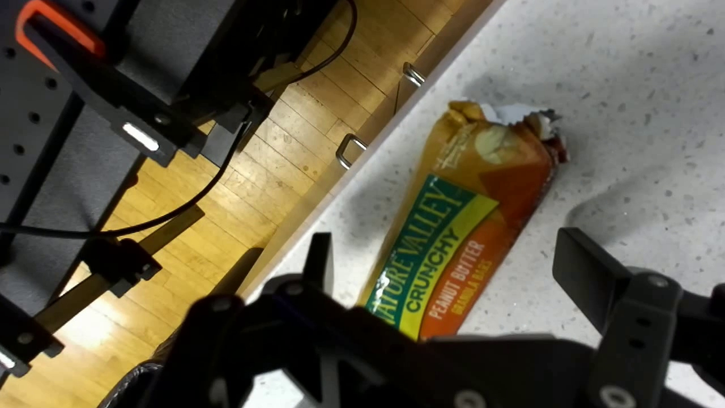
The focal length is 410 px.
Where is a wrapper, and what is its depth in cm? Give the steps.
Pixel: (486, 170)
Edges: (412, 180), (513, 243)
Apparent span = sqrt((513 - 412)^2 + (243 - 180)^2) = 119 px
Actual span: about 4.0 cm
Distance from the camera = focal length * actual span / apparent span = 410 * 4.0 / 119 = 13.8 cm
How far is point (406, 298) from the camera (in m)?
0.151
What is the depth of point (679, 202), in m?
0.156
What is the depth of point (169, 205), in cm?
117.6
